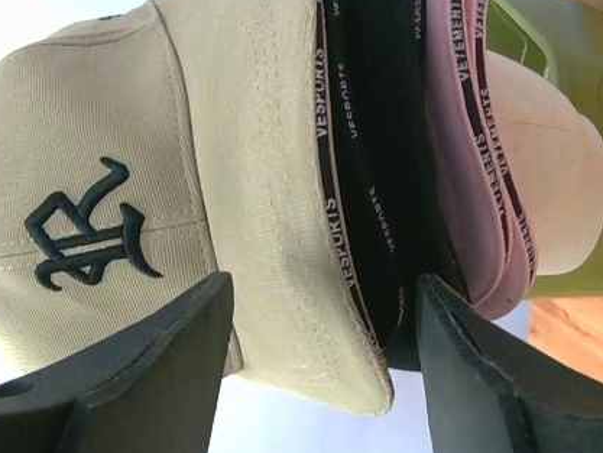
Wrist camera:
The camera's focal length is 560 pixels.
**Question:** Which way do you tap the beige cap located at (556,148), right or left in this view, to close the gap between it and the brim located at (240,22)?
Options: right | left
**Answer:** left

**Question:** Suppose a robot labels objects in order along a horizontal pass, and the brim located at (240,22) gets an earlier label than the beige cap located at (556,148). Did it start at the right or left?
Options: left | right
**Answer:** left

